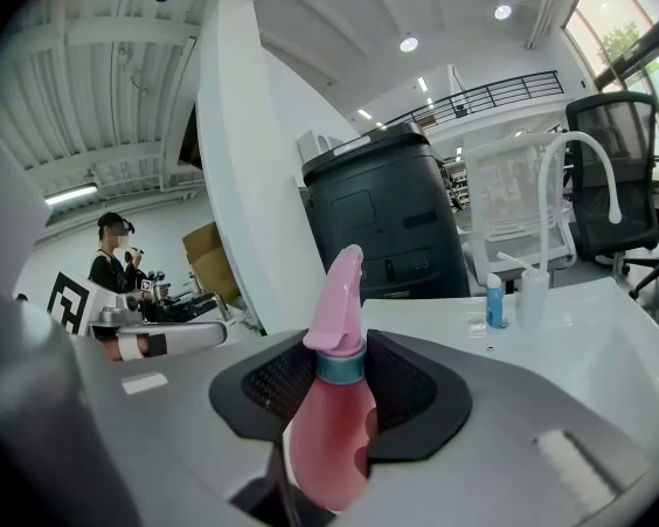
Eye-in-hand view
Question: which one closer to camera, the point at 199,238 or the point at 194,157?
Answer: the point at 199,238

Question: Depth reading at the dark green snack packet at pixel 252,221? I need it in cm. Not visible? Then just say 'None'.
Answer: None

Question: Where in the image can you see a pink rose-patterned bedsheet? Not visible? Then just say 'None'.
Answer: None

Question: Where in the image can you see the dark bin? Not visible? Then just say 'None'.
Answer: 392,228

